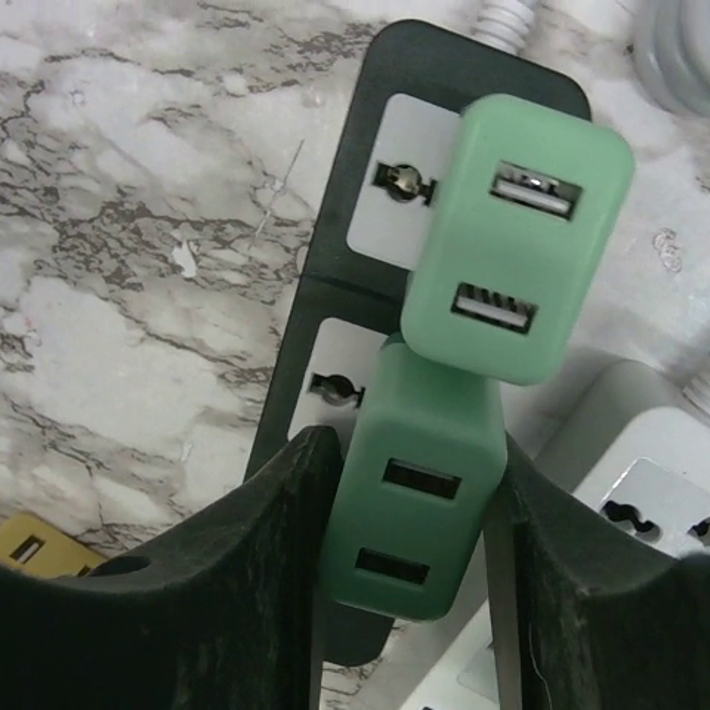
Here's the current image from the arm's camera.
1. Panning which way, left or right, would be sensible if you want the green USB charger plug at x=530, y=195 centred in the shot?
Right
2. If the camera were level and pointing due north, would the green USB charger plug be toward the east or west?
East
